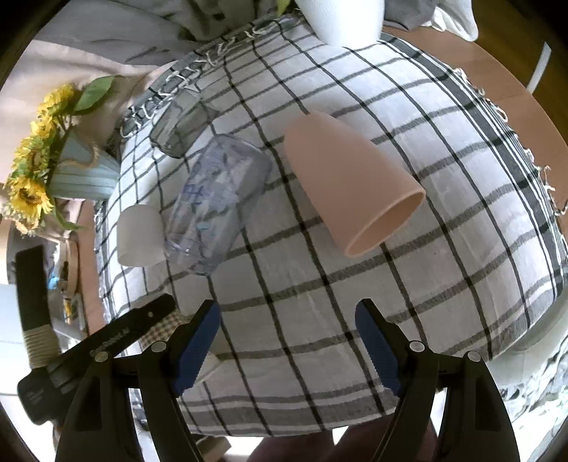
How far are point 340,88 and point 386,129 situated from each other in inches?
3.34

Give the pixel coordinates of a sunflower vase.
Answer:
(71, 170)

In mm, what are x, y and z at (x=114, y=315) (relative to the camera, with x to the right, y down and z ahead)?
(-312, 129, 288)

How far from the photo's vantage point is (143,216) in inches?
8.57

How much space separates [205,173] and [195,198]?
22 millimetres

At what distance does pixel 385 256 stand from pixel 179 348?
163 millimetres

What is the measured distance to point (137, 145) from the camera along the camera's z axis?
0.343 metres

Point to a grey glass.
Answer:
(181, 124)

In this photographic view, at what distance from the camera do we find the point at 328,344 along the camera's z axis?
174 millimetres

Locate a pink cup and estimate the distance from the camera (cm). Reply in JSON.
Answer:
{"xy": [351, 181], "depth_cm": 12.6}

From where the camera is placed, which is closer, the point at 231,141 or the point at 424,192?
the point at 424,192

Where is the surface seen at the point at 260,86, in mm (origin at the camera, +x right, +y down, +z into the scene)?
(-39, -226, 254)

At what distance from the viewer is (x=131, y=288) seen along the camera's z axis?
0.902 ft

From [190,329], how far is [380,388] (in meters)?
0.169

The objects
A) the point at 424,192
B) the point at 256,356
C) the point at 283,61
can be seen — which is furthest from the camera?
the point at 283,61

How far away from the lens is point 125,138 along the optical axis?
0.364 m

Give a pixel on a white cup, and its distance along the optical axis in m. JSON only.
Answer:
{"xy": [138, 234], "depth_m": 0.208}

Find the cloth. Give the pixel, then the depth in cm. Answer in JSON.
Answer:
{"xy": [322, 320], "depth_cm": 18.0}

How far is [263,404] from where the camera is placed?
7.18 inches

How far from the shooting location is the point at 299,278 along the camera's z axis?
0.635ft

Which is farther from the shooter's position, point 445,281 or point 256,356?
point 256,356

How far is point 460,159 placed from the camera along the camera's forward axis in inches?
6.13

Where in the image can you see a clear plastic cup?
[216, 202]
